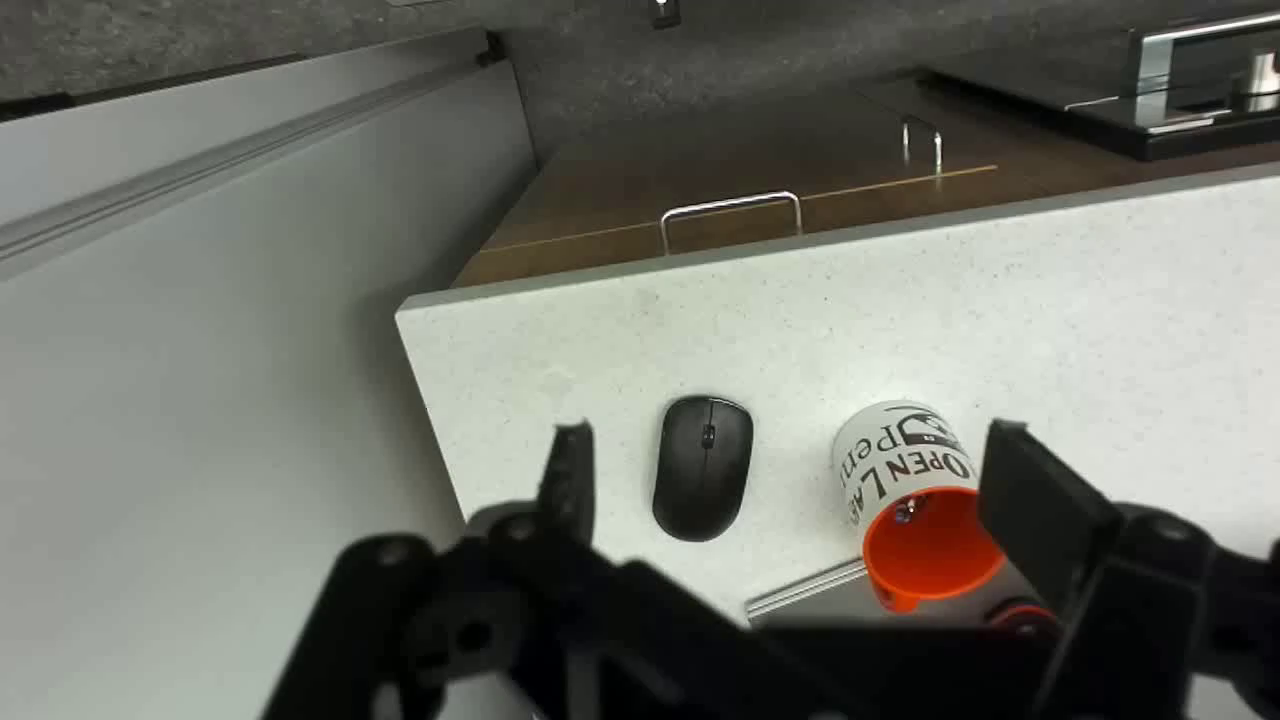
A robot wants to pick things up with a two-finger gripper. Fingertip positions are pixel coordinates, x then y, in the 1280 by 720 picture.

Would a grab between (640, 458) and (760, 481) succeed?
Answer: Yes

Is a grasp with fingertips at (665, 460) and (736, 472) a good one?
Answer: No

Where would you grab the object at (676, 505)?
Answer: [[643, 458], [758, 473]]

